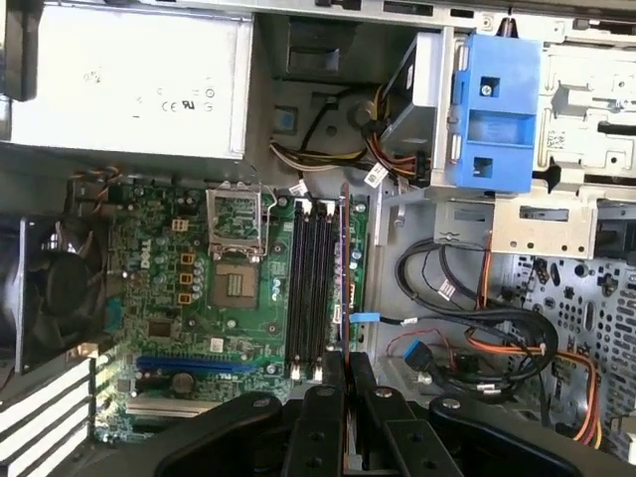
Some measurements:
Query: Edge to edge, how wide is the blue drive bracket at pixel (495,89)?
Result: 45 mm
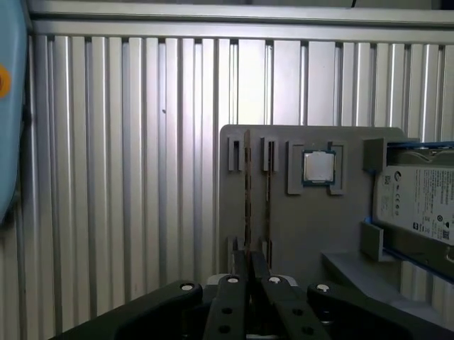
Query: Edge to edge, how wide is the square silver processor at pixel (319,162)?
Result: 32 mm
